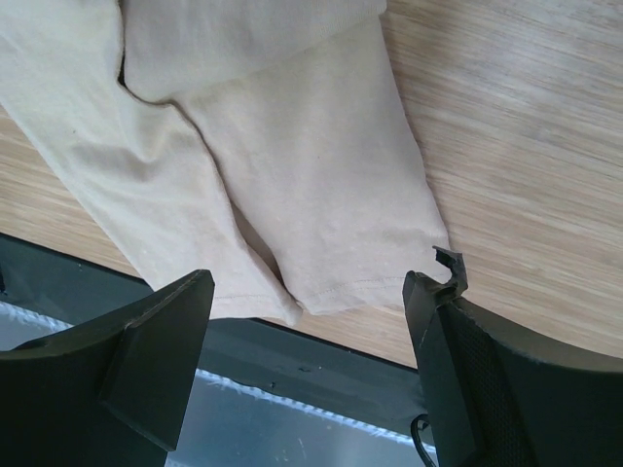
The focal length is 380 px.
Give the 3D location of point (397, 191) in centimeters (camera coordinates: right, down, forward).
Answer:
(4.5, -2.2, 20.1)

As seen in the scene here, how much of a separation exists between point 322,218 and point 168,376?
5.35 inches

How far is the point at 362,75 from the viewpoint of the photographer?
16.7cm

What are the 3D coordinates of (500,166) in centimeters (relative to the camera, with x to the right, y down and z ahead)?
(8.9, -3.2, 18.0)

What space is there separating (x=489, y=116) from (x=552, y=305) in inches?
5.30

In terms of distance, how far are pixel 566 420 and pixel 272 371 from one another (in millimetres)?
316

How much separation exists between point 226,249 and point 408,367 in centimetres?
17.5

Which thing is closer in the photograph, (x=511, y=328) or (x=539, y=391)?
(x=539, y=391)

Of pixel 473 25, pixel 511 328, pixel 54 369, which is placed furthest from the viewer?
pixel 473 25

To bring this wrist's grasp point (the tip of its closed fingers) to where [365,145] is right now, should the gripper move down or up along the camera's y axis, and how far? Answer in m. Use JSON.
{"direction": "up", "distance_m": 0.061}

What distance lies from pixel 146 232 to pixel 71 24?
5.19 inches

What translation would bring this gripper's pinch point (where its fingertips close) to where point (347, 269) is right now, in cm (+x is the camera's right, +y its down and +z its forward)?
(2.5, 0.6, 9.9)

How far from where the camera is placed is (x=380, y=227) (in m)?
0.22

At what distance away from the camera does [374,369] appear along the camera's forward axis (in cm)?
31.4

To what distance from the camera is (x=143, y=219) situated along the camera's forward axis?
25.9cm

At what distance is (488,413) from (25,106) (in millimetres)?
269

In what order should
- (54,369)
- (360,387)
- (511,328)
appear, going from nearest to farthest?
1. (54,369)
2. (511,328)
3. (360,387)

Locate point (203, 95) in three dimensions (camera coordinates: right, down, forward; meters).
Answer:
(-0.054, -0.069, 0.189)

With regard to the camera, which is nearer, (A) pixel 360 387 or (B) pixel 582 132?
(B) pixel 582 132

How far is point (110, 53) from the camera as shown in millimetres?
185

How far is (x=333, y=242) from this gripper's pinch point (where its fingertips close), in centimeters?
8.8

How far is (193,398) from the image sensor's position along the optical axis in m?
0.43

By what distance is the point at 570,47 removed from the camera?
0.471 feet

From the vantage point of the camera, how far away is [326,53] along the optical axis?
16.4 cm

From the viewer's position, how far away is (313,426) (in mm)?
406

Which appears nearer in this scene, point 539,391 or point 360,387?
point 539,391

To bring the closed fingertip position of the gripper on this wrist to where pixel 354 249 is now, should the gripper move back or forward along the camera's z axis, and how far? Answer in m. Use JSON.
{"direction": "forward", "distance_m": 0.086}
